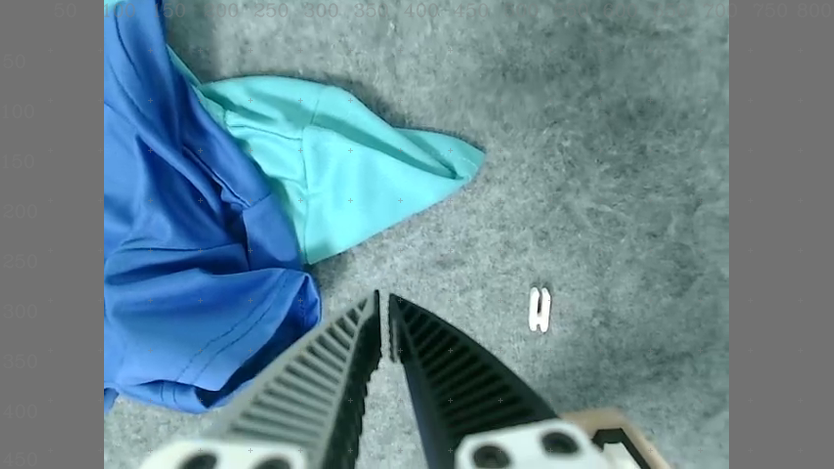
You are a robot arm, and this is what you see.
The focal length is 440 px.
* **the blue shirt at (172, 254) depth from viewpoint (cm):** 19.3
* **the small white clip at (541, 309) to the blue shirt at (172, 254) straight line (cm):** 18.1
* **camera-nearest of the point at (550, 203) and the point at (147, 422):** point at (550, 203)
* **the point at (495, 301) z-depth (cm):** 23.8
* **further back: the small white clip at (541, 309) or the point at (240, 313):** small white clip at (541, 309)
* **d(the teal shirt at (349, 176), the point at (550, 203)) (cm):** 10.2
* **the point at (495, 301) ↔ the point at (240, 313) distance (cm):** 12.8
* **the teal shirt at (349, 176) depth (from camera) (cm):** 21.0
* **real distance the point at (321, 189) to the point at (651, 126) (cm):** 16.2
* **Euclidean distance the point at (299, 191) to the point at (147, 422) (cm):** 18.5
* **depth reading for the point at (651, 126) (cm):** 21.3
